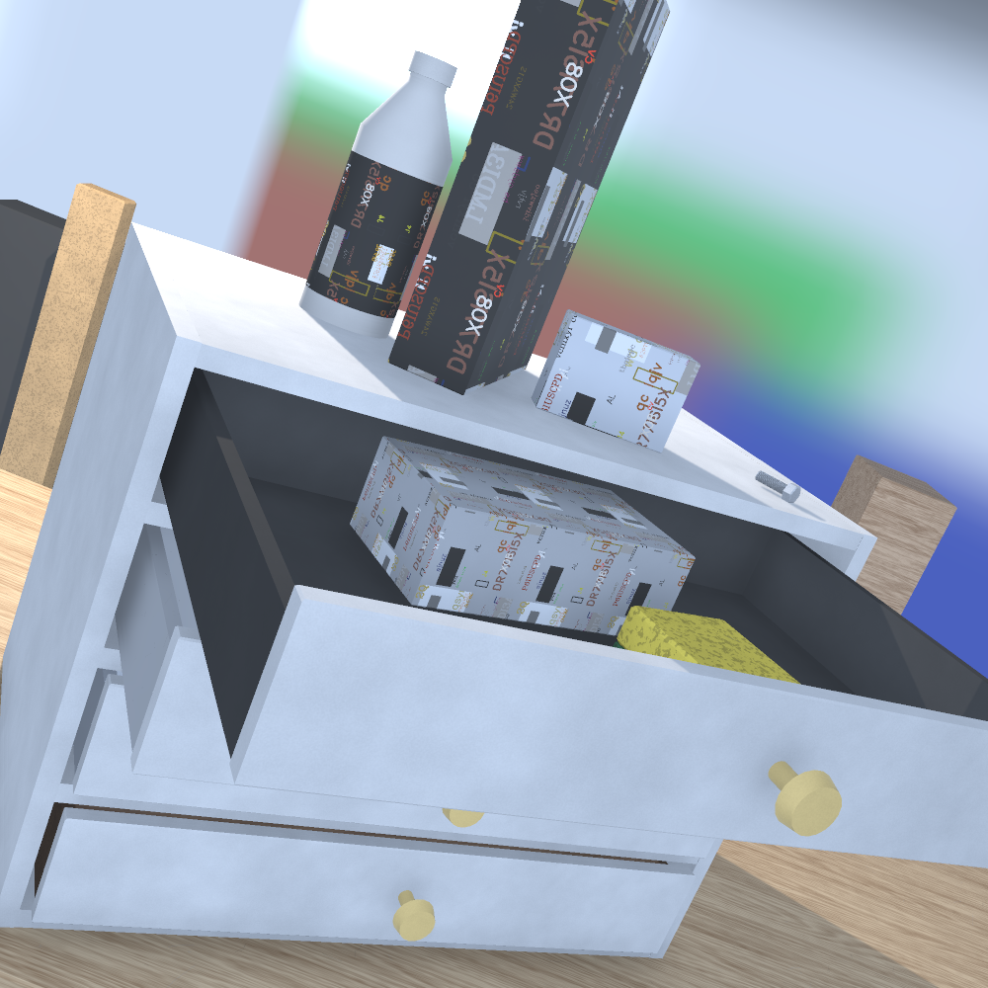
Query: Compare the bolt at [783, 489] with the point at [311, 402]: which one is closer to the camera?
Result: point at [311, 402]
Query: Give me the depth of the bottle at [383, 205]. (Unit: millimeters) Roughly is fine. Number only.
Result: 738
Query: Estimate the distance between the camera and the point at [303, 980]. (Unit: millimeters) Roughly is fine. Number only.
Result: 719
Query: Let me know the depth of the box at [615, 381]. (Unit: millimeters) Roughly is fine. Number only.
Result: 758
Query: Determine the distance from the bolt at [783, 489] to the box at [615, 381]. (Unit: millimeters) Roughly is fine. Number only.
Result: 144
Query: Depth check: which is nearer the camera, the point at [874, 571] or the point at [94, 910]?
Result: point at [94, 910]
